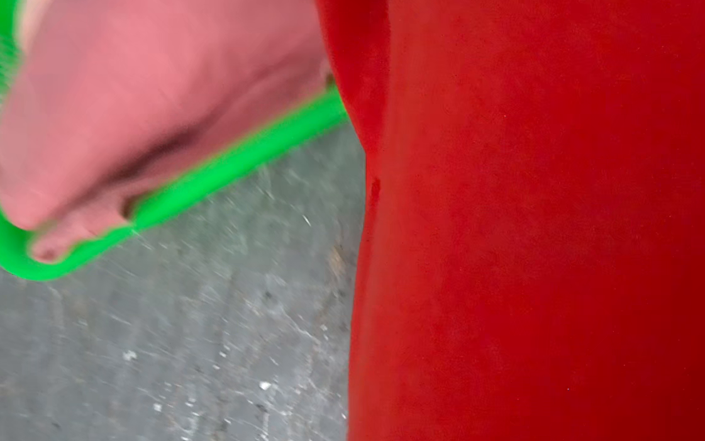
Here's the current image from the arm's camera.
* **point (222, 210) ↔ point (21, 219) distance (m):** 0.122
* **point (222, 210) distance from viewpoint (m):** 0.377
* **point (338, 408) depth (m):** 0.329
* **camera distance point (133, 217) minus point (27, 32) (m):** -0.068
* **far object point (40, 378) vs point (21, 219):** point (40, 378)
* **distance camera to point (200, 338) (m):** 0.390
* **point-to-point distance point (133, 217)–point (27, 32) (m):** 0.159
